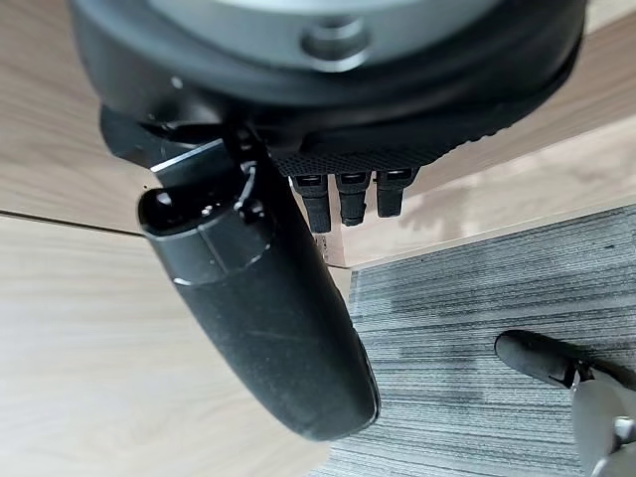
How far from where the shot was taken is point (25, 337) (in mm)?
260

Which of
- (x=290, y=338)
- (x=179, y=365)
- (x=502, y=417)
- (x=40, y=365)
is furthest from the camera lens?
(x=502, y=417)

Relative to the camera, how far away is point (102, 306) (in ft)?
0.991

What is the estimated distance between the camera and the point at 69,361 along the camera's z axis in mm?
283

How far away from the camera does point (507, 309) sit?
1.761 ft

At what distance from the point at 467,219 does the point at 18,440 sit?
2.023 ft

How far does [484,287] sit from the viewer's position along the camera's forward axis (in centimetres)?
56.1

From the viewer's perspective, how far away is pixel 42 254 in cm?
26.8

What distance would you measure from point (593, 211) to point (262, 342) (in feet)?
1.768

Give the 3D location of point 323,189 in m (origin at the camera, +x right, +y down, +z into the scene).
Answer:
(0.003, -0.026, 0.133)

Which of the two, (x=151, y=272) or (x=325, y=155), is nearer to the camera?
(x=325, y=155)

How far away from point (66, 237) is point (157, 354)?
15.3 centimetres

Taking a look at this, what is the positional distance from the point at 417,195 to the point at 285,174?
21.01 inches

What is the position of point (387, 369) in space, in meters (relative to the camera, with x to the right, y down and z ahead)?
(0.156, 0.268, 0.667)

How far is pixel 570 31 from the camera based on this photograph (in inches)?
1.77

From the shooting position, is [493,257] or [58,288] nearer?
[58,288]

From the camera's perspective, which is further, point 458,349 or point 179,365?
point 458,349

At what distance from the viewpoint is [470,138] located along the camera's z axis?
60 mm

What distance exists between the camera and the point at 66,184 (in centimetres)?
28.9

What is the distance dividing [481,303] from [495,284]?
0.141 ft

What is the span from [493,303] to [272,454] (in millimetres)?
459

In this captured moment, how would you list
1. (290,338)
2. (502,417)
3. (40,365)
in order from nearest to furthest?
(290,338) < (40,365) < (502,417)

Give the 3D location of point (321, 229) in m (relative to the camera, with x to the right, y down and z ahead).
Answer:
(0.003, -0.011, 0.173)
